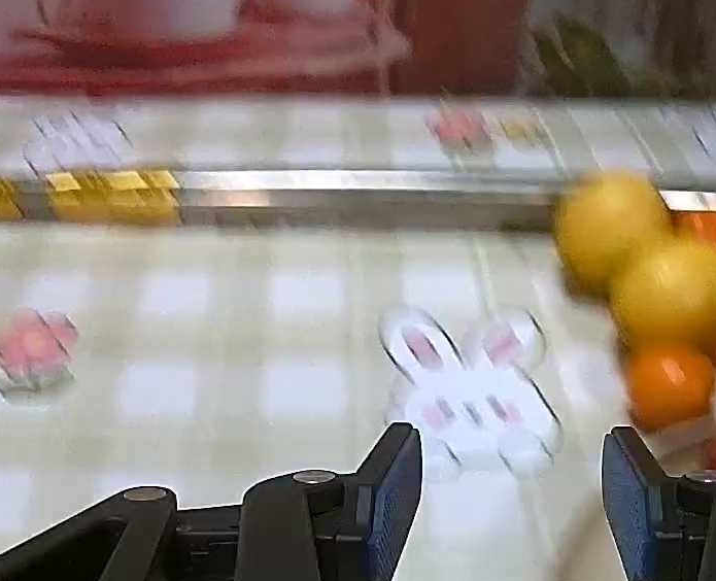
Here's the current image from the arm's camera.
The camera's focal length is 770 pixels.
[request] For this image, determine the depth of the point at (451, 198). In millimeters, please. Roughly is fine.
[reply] approx. 385 mm
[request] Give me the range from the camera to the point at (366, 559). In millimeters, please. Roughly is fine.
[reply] approx. 100 mm
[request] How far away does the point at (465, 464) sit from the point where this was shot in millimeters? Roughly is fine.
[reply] approx. 287 mm
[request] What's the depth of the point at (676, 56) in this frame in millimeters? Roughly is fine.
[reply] approx. 680 mm
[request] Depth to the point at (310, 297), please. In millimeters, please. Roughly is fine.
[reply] approx. 357 mm
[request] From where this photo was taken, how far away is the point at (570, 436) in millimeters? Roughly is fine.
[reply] approx. 294 mm
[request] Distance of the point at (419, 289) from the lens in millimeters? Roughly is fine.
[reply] approx. 358 mm
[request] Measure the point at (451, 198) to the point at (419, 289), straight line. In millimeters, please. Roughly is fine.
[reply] approx. 56 mm
